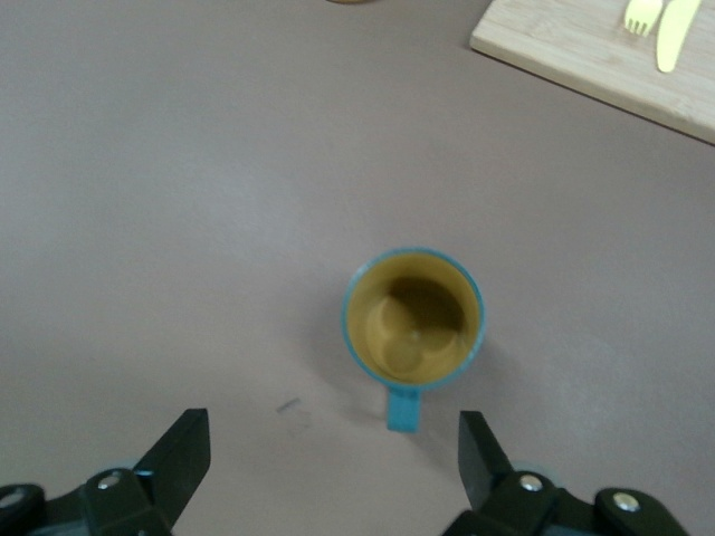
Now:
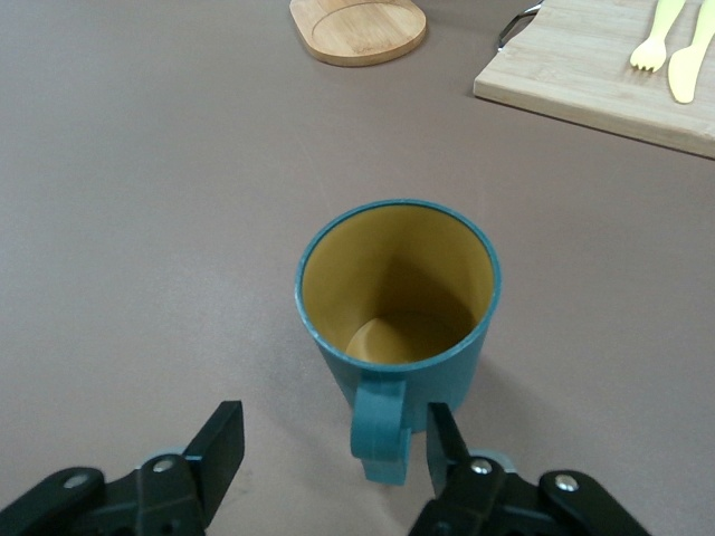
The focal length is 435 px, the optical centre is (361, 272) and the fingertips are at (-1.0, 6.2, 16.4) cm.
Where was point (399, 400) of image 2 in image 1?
[417, 401]
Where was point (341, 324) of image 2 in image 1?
[364, 311]
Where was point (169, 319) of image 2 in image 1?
[215, 296]
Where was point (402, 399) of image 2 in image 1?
[420, 400]
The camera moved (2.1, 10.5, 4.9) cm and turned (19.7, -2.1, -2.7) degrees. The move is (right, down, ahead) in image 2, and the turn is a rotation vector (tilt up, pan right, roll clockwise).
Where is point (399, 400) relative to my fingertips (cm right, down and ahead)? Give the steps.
Same point in image 1: (417, 401)
Lens distortion: small
With the camera's turn undone = (417, 401) rotated by (-19.7, 2.1, 2.7) degrees = (434, 596)
Disparity in y = 596 - 400 = 196 px
Pixels from centre = 596 - 272 = 324 px
Depth = (focal length × move down - pixels from centre × move ahead) / disparity = (435 × 10.5 - 324 × 4.9) / 196 = (4567.5 - 1587.6) / 196 = 2979.9 / 196 = 15.2 cm
Right of the camera = (x - centre x) × depth / focal length = (399 - 361) × 15.2 / 435 = 1.3 cm
Down from the camera = (y - centre y) × depth / focal length = (400 - 272) × 15.2 / 435 = 4.5 cm
From the fingertips = (right, down, depth) - fingertips = (1.3, 4.5, 15.2) - (-1.0, 6.2, 16.4) = (2.3, -1.7, -1.2) cm
Between the fingers? maybe
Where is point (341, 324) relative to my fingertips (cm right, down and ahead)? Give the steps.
Same point in image 1: (364, 311)
Lens distortion: small
With the camera's turn undone = (364, 311) rotated by (-19.7, 2.1, 2.7) degrees = (375, 474)
Disparity in y = 474 - 324 = 150 px
Pixels from centre = 474 - 272 = 202 px
Depth = (focal length × move down - pixels from centre × move ahead) / disparity = (435 × 10.5 - 202 × 4.9) / 150 = (4567.5 - 989.8) / 150 = 3577.7 / 150 = 23.9 cm
Right of the camera = (x - centre x) × depth / focal length = (341 - 361) × 23.9 / 435 = -1.1 cm
Down from the camera = (y - centre y) × depth / focal length = (324 - 272) × 23.9 / 435 = 2.9 cm
From the fingertips = (right, down, depth) - fingertips = (-1.1, 2.9, 23.9) - (-1.0, 6.2, 16.4) = (-0.1, -3.3, 7.5) cm
Between the fingers? no
